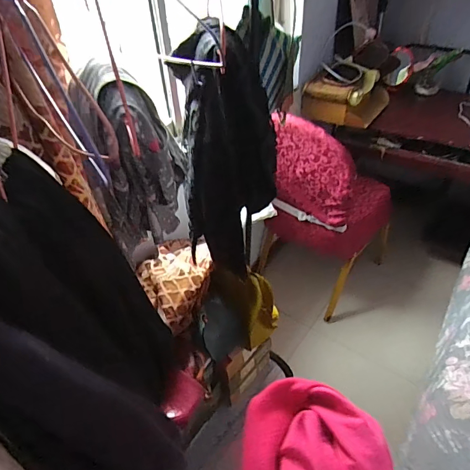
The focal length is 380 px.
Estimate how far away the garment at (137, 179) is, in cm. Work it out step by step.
Edges: (84, 65), (169, 235)
Physical size ≈ 31.1 cm
Apparent size = √((169 - 84)² + (235 - 65)²) = 190 px
Distance = focal length · physical size / apparent size = 380 · 31.1 / 190 = 62.2 cm
